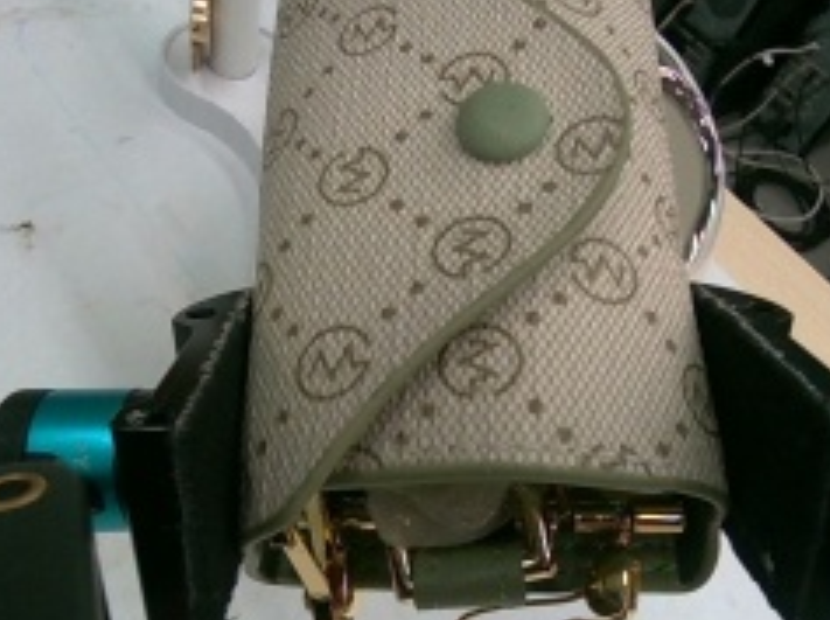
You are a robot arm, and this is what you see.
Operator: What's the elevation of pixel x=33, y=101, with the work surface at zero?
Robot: 0.0 centimeters.
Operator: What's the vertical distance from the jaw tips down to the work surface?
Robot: 12.7 centimeters.
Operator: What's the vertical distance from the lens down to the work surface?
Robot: 22.2 centimeters.
